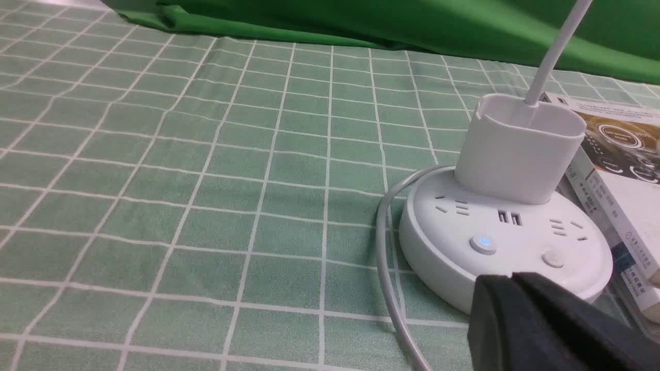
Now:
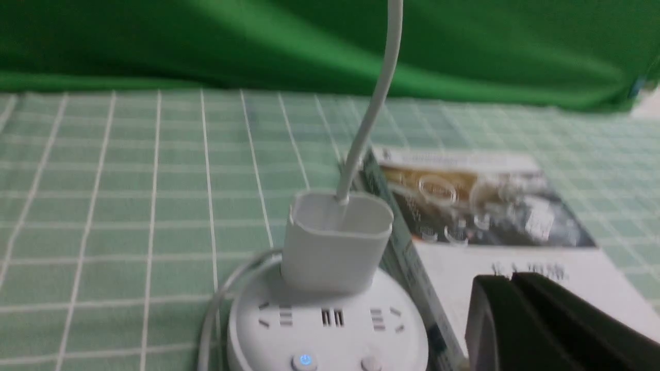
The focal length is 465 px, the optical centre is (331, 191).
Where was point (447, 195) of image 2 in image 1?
[631, 140]
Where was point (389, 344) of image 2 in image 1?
[571, 248]
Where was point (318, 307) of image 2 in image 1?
[495, 208]
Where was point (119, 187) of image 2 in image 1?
[301, 108]
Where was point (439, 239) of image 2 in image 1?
[625, 173]
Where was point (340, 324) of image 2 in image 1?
[518, 225]
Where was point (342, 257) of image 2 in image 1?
[528, 155]
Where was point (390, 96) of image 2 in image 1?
[559, 65]
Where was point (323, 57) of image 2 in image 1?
[491, 20]
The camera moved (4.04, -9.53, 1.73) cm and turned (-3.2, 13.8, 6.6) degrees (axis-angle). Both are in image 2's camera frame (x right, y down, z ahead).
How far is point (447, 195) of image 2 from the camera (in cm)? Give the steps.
Match in image 1: (631, 140)
Lens distortion: small
Corrected for the turn = (631, 140) rotated by (3.2, -13.8, -6.6) degrees = (485, 96)
Parallax in y = 96 - 195 = -99 px
Pixels from centre = 96 - 191 = -95 px
Depth = (focal length * move down - pixels from centre * move ahead) / parallax = (465 * (-9.53) - (-95) * 1.73) / (-99) = (-4431.45 - (-164.35)) / (-99) = -4267.1 / (-99) = 43.1 cm
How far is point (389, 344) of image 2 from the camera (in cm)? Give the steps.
Match in image 1: (571, 248)
Lens distortion: small
Corrected for the turn = (571, 248) rotated by (3.2, -13.8, -6.6) degrees = (445, 199)
Parallax in y = 199 - 344 = -145 px
Pixels from centre = 199 - 191 = 8 px
Depth = (focal length * move down - pixels from centre * move ahead) / parallax = (465 * (-9.53) - 8 * 1.73) / (-145) = (-4431.45 - 13.84) / (-145) = -4445.29 / (-145) = 30.7 cm
